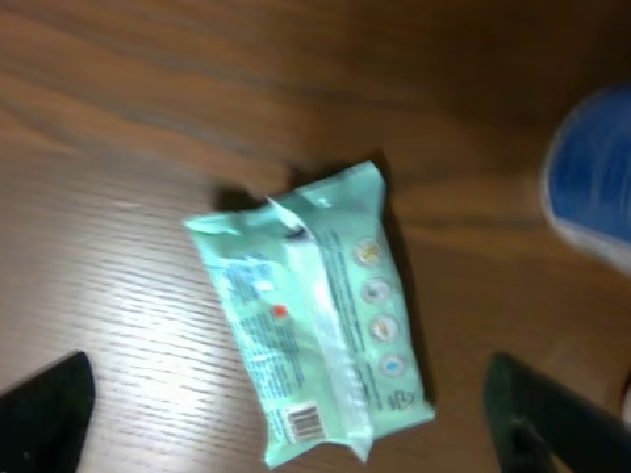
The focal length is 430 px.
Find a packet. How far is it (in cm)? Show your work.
Position in the image: (295, 254)
Edge pixels: (239, 351), (402, 299)
Size in the image = √((402 − 239)² + (351 − 299)²) = 171 px
Physical size ≈ 7.1 cm
Distance from the camera = focal length × physical size ÷ size in the image = 430 × 7.1 ÷ 171 = 17.9 cm
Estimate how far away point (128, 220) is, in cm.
19.7
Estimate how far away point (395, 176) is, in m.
0.19
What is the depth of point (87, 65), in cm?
18.1
